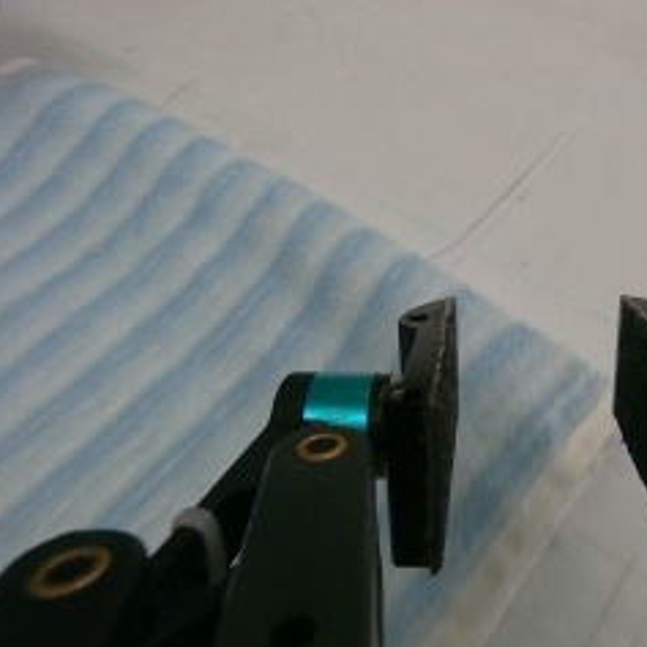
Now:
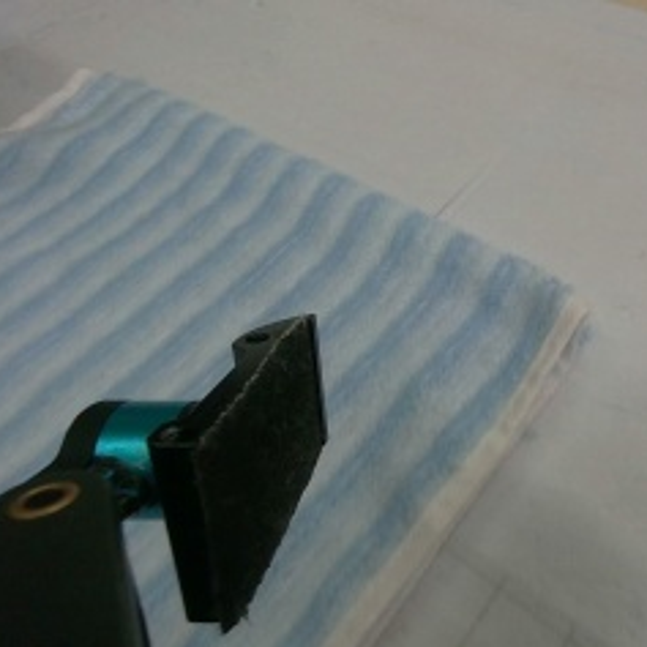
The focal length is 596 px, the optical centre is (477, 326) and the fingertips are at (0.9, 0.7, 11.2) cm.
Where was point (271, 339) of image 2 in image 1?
[433, 319]
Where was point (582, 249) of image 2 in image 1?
out of view
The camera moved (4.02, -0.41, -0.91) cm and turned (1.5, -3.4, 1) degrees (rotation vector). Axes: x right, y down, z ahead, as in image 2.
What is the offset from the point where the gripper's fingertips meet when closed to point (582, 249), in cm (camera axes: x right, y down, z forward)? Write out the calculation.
Match in image 1: out of view, so can't triangulate
Estimated depth ≈ 20.6 cm
Right of the camera = (x - centre x) * depth / focal length = (582 - 477) * 20.6 / 596 = 3.6 cm
Down from the camera = (y - centre y) * depth / focal length = (249 - 326) * 20.6 / 596 = -2.7 cm
From the fingertips = (right, down, depth) - fingertips = (3.6, -2.7, 20.6) - (0.9, 0.7, 11.2) = (2.7, -3.4, 9.4) cm
Would closing now pinch that exact spot? no
